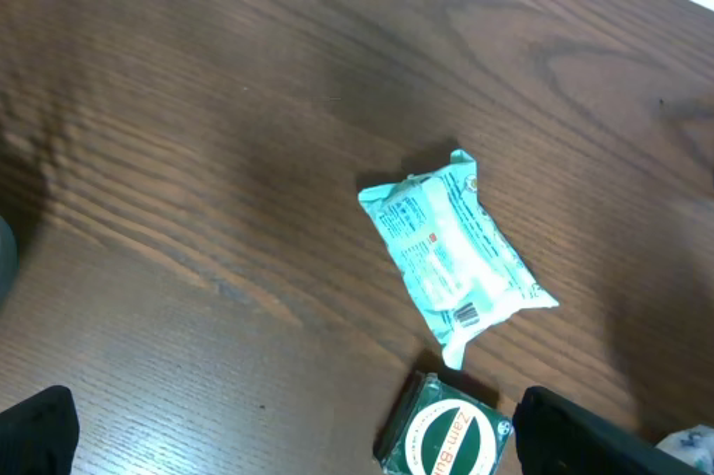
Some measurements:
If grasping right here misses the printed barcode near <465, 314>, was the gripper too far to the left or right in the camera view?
Left

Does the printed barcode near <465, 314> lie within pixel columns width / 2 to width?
Yes

